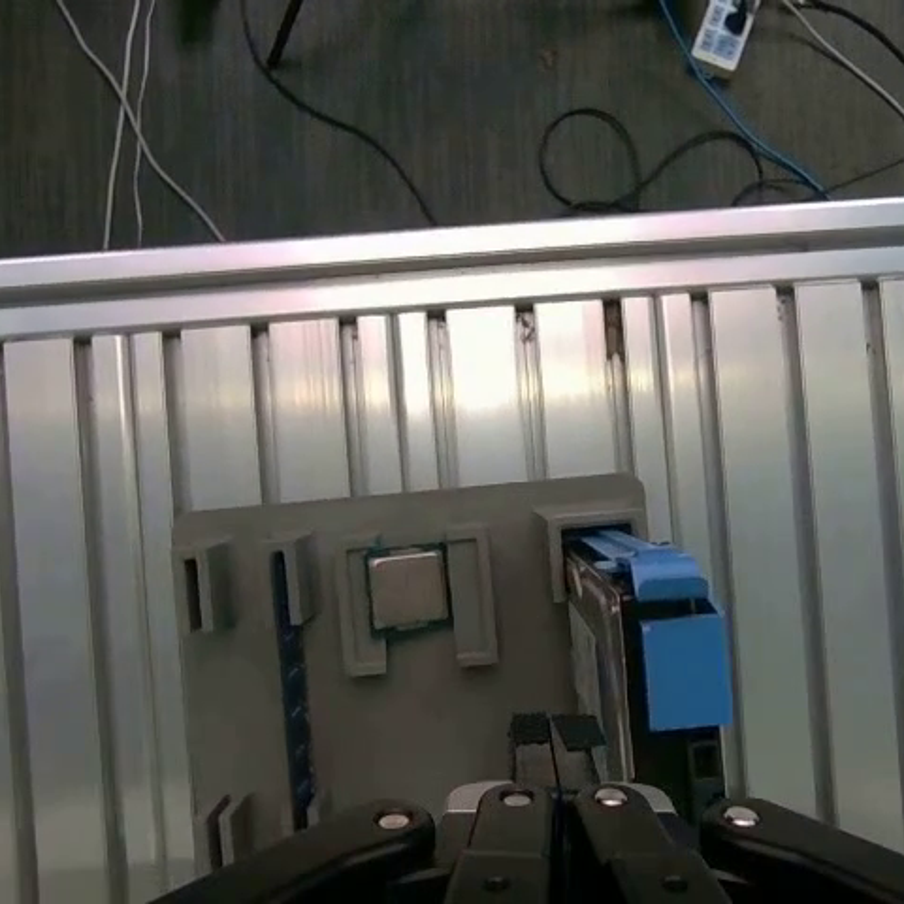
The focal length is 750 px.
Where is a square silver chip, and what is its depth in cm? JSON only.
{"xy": [407, 588], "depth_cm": 31.6}
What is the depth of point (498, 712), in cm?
32.4
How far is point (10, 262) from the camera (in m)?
0.334
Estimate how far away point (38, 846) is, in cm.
32.9
